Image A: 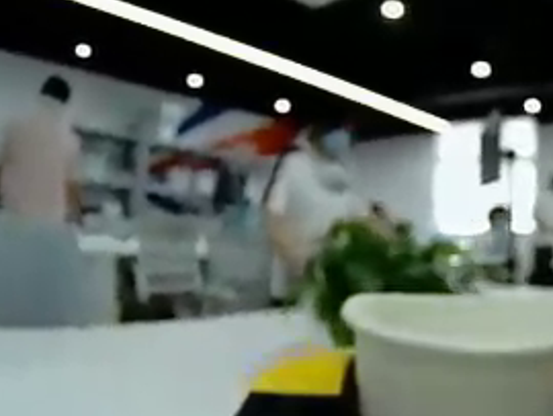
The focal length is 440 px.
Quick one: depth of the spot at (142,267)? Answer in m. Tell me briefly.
2.91 m.
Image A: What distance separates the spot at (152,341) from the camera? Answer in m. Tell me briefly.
Estimated at 1.00 m.
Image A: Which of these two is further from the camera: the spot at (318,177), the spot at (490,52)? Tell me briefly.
The spot at (490,52), by depth.
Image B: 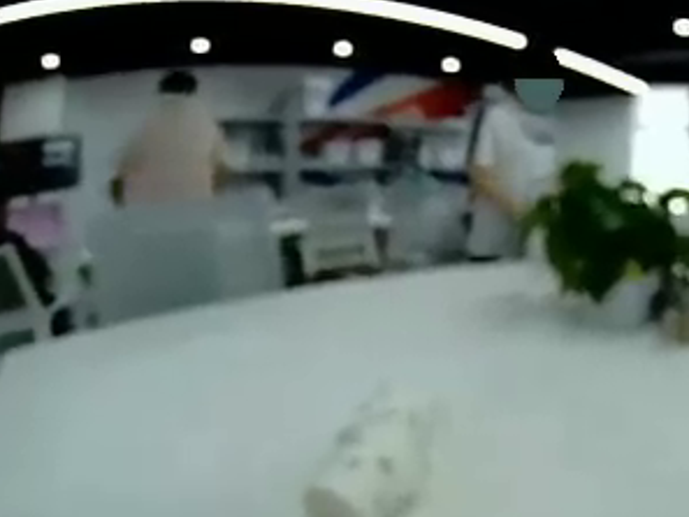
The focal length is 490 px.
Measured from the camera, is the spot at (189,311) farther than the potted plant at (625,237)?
Yes
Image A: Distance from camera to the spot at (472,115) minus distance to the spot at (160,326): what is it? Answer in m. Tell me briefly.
The spot at (472,115) is 4.33 m farther back.
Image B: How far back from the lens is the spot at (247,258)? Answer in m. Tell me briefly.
Estimated at 1.20 m.
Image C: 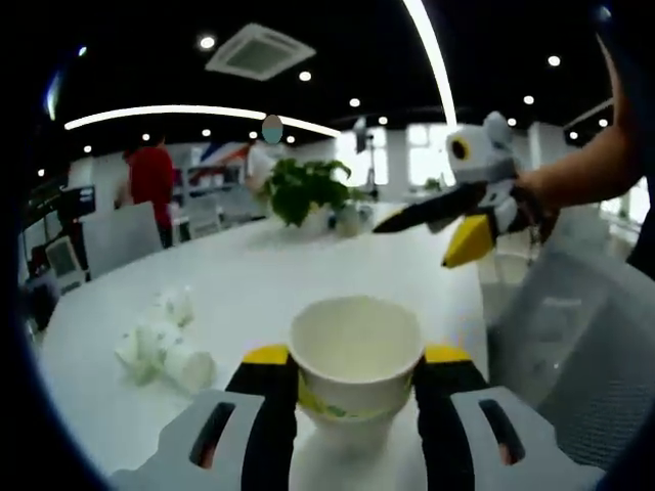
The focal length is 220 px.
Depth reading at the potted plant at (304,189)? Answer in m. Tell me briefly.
The potted plant at (304,189) sits about 0.69 m away.
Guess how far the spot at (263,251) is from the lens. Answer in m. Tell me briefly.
Around 0.66 m.
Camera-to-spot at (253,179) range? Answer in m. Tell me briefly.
Estimated at 1.43 m.
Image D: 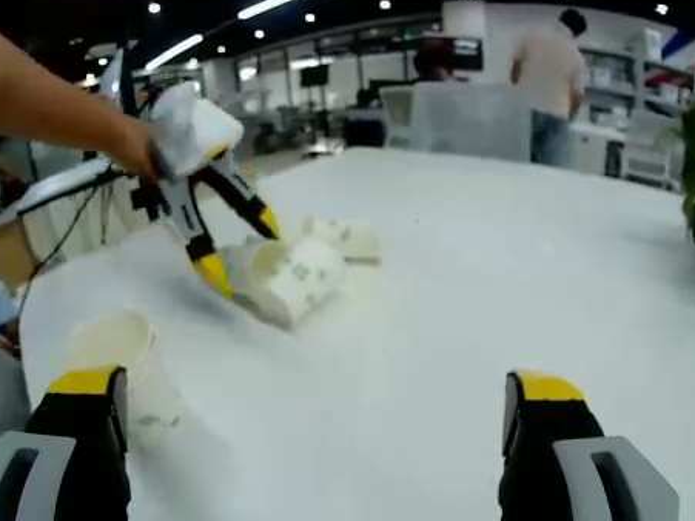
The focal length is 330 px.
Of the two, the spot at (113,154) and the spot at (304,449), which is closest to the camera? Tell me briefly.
the spot at (304,449)
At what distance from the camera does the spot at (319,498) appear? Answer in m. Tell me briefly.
0.17 m or so.
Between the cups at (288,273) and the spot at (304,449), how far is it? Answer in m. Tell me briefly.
About 0.17 m, straight-line.
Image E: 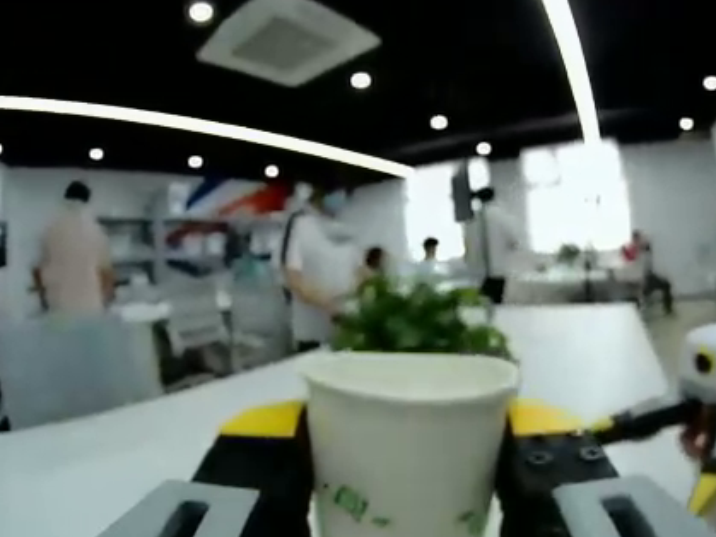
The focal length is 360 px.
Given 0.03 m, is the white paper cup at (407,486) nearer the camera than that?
No
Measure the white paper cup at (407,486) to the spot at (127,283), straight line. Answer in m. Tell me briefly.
roughly 5.24 m
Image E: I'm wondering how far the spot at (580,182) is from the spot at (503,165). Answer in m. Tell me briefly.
The distance is about 1.27 m.
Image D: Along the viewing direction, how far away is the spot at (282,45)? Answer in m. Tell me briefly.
About 4.85 m from the camera.
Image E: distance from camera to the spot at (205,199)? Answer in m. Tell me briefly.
It's roughly 5.38 m from the lens.
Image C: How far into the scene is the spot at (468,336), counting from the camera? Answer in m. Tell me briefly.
0.25 m, roughly.
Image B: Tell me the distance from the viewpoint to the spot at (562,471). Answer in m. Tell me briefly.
Roughly 0.38 m from the viewpoint.
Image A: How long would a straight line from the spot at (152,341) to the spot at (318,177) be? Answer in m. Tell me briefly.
~0.96 m
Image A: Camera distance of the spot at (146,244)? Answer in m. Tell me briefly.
Looks like 2.95 m.
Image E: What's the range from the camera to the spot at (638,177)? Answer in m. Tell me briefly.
I'd estimate 3.97 m.
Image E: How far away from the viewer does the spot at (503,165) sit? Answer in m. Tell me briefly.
I'd say 5.26 m.
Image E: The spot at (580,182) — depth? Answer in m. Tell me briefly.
Somewhere near 4.55 m.
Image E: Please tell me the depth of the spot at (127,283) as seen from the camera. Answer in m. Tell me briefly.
4.25 m.
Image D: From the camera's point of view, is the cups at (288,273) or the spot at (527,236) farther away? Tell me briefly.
The spot at (527,236), I'd say.
